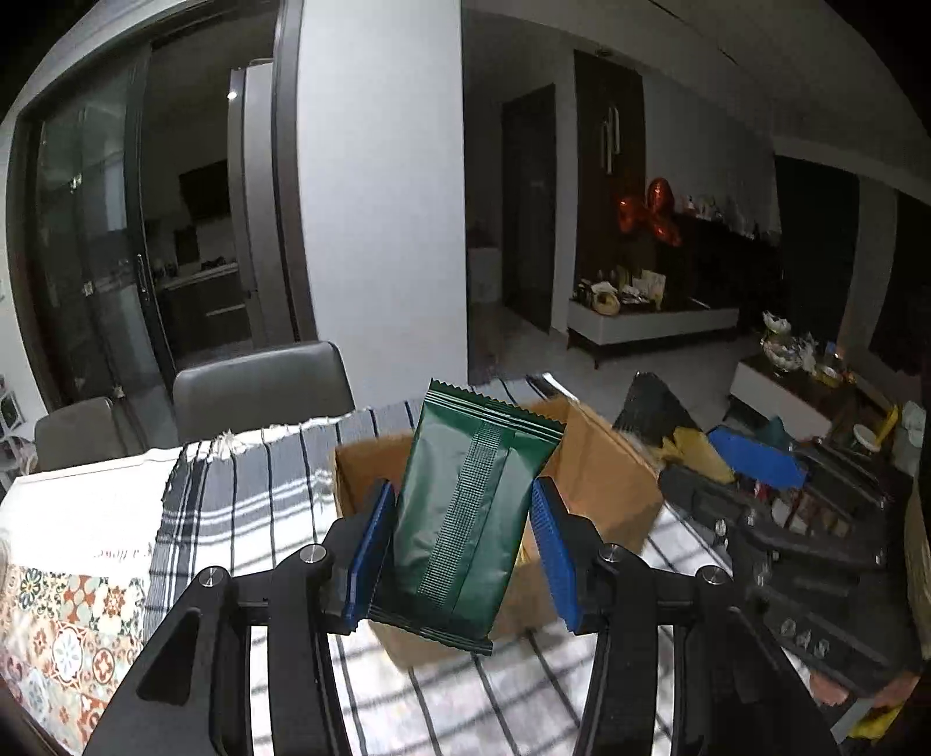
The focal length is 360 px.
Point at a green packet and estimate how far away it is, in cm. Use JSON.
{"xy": [476, 457], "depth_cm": 11.7}
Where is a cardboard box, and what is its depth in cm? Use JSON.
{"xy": [606, 484], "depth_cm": 30.9}
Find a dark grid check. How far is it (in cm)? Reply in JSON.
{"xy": [240, 513], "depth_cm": 39.1}
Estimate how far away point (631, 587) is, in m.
0.063
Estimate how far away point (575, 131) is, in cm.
184.2
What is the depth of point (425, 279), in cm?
129.7
